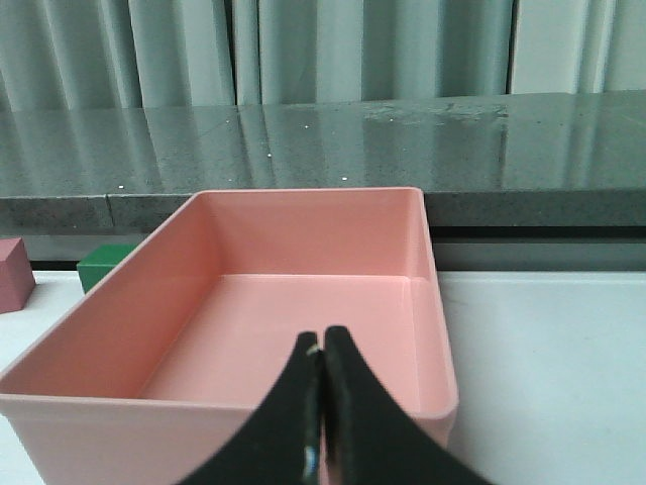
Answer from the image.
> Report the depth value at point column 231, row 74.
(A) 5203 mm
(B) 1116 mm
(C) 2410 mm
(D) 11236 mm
B
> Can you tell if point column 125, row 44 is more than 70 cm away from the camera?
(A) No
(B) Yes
B
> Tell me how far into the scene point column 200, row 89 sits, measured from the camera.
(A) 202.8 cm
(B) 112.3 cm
B
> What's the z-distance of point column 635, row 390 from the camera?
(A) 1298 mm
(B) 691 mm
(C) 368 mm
C
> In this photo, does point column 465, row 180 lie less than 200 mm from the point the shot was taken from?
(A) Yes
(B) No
B
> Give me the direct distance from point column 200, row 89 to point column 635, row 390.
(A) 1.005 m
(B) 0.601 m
A
